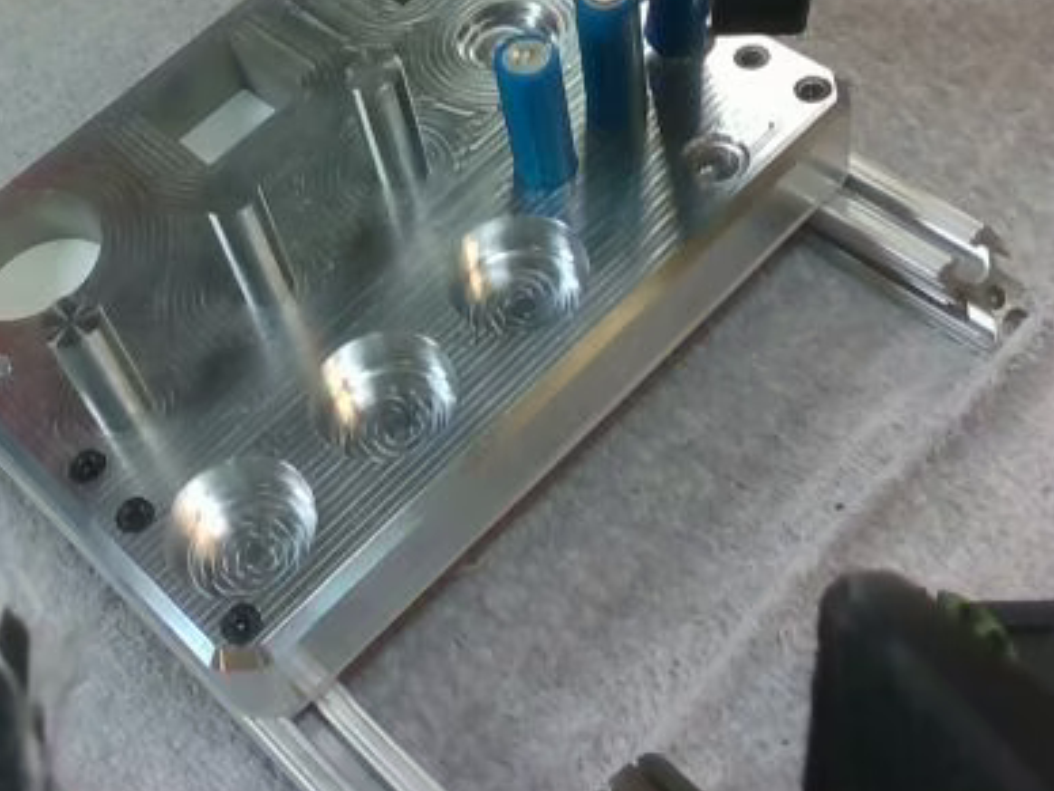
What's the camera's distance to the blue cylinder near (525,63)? 431 mm
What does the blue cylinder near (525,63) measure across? 17 mm
